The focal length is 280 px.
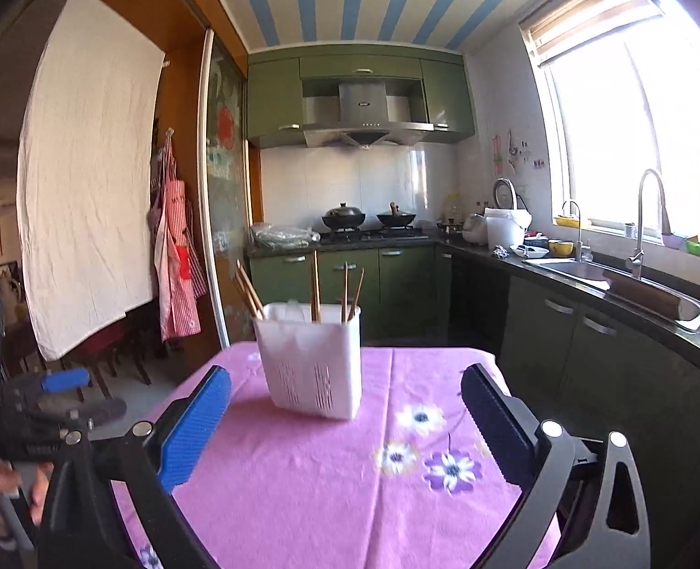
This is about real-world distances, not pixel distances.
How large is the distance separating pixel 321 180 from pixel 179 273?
1.46 m

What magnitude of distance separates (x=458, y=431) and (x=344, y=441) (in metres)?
0.16

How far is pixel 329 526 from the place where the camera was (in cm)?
20.7

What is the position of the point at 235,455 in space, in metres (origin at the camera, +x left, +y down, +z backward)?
(0.150, 0.226, -0.302)

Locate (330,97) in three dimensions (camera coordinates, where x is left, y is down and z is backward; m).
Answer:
(0.158, -1.609, -2.042)

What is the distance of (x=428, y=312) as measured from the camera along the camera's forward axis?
2.01 meters

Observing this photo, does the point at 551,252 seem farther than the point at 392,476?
Yes

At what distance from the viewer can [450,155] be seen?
89.84 inches

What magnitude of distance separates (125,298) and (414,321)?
182.2cm

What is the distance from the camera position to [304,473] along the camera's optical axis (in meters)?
0.28

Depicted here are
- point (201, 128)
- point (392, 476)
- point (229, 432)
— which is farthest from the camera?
point (201, 128)

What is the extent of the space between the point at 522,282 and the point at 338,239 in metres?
1.34

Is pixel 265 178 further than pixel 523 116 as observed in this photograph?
Yes

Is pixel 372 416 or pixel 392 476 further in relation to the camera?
pixel 372 416

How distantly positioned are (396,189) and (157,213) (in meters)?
1.85

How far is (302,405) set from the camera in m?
0.39

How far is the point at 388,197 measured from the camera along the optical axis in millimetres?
2322

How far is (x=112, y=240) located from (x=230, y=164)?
94.9cm

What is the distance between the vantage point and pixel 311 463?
11.72 inches

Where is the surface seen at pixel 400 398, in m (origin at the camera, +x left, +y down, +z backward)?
(-0.081, 0.181, -0.420)

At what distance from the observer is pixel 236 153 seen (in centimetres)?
167.2

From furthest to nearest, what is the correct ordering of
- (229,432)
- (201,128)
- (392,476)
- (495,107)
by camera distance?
1. (495,107)
2. (201,128)
3. (229,432)
4. (392,476)

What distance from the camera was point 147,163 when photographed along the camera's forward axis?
1.07 m
